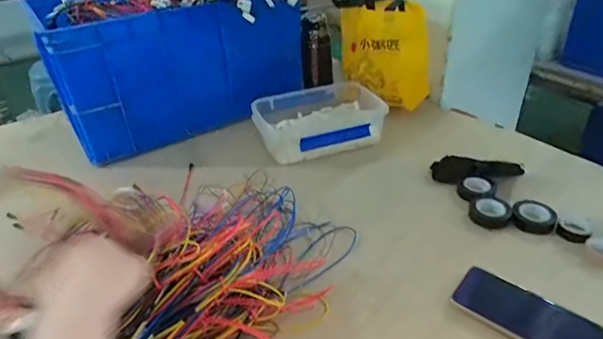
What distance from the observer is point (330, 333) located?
1.660 ft

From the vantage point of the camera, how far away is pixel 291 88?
1005 mm

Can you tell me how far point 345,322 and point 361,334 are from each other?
0.081ft

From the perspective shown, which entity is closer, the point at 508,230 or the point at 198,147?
the point at 508,230

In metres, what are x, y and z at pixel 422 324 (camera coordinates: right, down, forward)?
(0.149, 0.190, 0.514)

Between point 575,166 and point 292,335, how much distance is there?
28.90 inches

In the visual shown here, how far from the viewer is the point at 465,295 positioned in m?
0.521

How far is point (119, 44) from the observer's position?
776 millimetres

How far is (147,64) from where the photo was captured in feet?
2.726

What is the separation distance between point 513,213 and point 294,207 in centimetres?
34.4

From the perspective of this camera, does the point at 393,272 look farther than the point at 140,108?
No

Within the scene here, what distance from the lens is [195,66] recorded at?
0.890m

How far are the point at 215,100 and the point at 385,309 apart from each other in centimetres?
61.8

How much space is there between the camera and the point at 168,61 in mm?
858

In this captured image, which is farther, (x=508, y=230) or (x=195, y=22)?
(x=195, y=22)

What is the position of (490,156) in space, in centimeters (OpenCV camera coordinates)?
(48.0, -3.2, 106.9)

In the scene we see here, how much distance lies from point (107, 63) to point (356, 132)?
483 millimetres

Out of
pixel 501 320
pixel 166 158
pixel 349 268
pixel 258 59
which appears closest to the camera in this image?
pixel 501 320

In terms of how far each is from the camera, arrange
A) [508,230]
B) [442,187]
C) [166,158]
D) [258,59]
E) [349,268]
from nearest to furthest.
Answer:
[349,268] < [508,230] < [442,187] < [166,158] < [258,59]

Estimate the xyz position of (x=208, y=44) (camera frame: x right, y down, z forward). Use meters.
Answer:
(-0.194, -0.259, 0.872)

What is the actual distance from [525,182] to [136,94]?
0.753m

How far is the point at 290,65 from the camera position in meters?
0.975

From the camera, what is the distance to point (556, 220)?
24.88 inches
